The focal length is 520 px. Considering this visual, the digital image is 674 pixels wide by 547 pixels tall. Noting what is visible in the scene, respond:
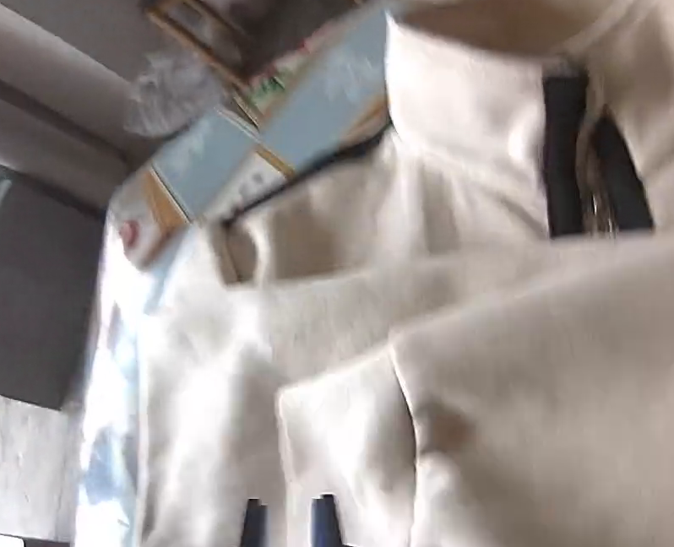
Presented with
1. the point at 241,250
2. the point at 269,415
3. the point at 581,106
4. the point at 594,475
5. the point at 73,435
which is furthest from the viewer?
the point at 73,435

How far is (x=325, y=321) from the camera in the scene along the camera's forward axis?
0.685 feet

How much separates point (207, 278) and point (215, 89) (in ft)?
4.024

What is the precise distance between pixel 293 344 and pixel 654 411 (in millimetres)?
141

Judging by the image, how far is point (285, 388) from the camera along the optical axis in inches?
8.02

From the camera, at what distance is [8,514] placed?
50.24 inches

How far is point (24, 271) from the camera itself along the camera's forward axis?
114.6 centimetres

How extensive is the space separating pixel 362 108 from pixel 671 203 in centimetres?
17.9

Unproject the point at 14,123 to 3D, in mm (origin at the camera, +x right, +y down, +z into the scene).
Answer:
(-853, -462, 1194)

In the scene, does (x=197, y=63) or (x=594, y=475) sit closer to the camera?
(x=594, y=475)

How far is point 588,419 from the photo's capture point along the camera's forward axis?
0.447ft

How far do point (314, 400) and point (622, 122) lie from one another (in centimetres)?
16.0

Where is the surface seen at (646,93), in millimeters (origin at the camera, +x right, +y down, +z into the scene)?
(120, -76, 168)

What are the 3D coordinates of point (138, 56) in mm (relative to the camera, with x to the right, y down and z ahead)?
(-549, -667, 1359)

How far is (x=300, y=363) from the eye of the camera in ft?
0.684

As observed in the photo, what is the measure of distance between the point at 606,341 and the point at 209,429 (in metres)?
0.171

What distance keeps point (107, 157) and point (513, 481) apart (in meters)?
1.584

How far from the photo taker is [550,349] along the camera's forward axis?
14.5 centimetres

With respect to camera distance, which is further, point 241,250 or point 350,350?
point 241,250

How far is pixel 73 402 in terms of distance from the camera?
4.065 feet

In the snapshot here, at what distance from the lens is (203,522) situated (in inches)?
7.74

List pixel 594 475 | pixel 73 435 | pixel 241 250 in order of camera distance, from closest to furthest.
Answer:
pixel 594 475 → pixel 241 250 → pixel 73 435

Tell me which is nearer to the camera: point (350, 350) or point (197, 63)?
point (350, 350)
